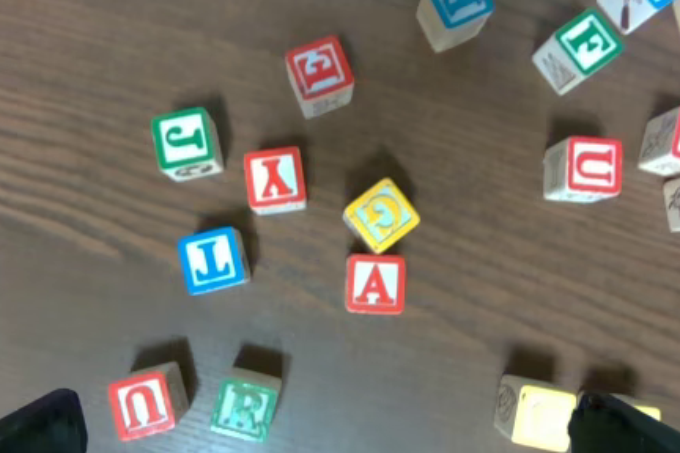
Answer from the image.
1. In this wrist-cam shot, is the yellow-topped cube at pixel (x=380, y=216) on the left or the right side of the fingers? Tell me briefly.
To reach the yellow-topped cube at pixel (x=380, y=216), the hand has to go right.
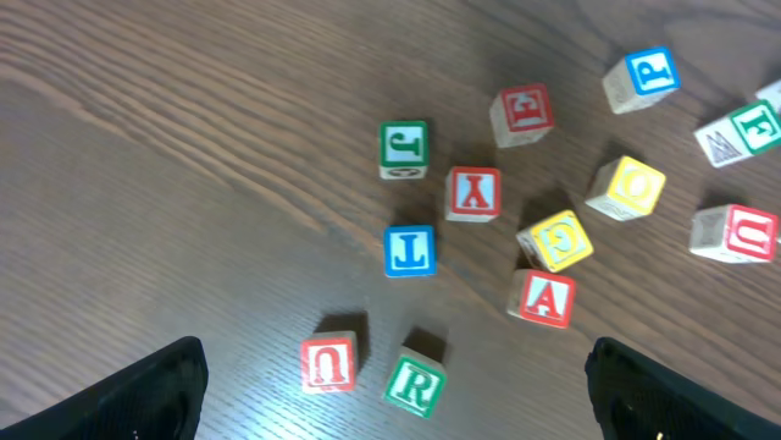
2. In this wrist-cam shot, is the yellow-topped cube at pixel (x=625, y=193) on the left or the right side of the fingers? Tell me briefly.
To reach the yellow-topped cube at pixel (x=625, y=193), the hand has to go right.
